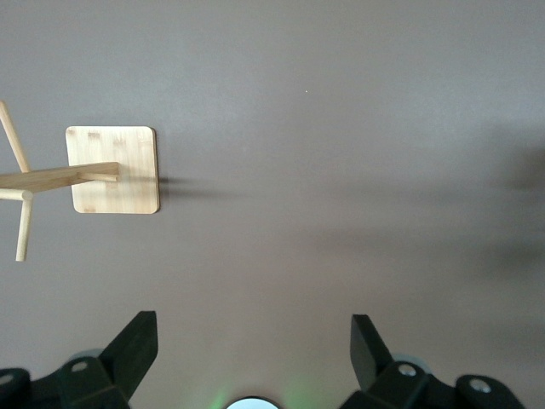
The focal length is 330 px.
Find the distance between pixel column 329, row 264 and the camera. About 645 mm from the camera.
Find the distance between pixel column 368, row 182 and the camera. About 613 mm from the camera.
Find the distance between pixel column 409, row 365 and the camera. About 108 mm from the camera.
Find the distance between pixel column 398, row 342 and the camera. About 675 mm from the camera.
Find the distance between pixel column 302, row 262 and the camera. About 645 mm from the camera.
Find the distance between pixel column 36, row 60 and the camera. About 581 mm from the camera.
